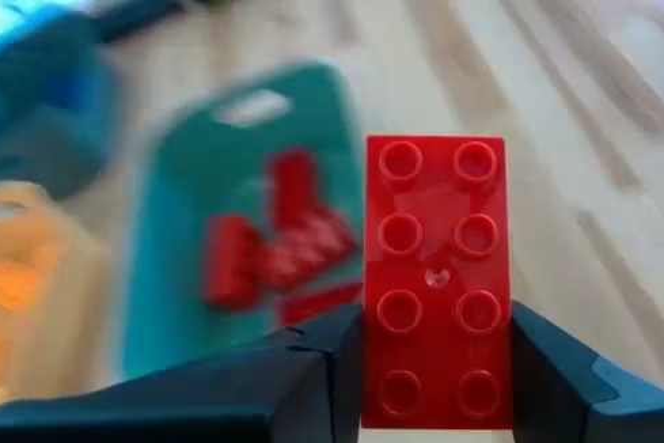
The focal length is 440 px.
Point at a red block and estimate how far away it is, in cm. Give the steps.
Position in the image: (435, 374)
Edge pixels: (437, 136), (437, 427)
Size in the image = 427 − 136 = 291 px
Real size ≈ 5.9 cm
Distance = focal length × real size / size in the image = 440 × 5.9 / 291 = 8.9 cm
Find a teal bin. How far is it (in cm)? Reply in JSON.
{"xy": [215, 150], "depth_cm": 33.1}
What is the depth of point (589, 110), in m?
0.304
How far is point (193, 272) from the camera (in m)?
0.298
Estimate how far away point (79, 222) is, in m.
0.416
